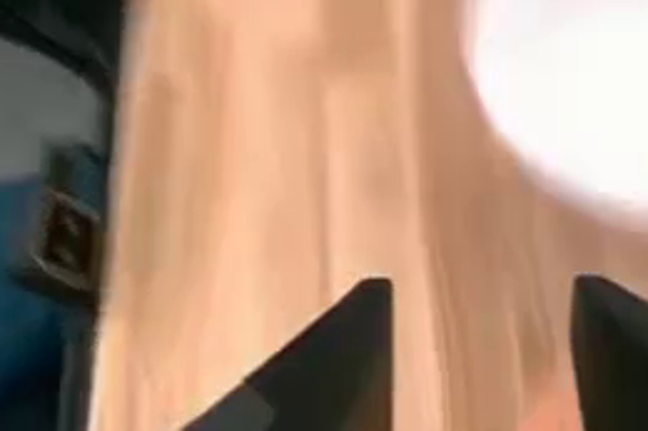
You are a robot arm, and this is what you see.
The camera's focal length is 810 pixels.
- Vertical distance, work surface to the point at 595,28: 5 centimeters
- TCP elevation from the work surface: 24 centimeters
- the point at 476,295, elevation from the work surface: 0 centimeters
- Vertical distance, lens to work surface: 34 centimeters
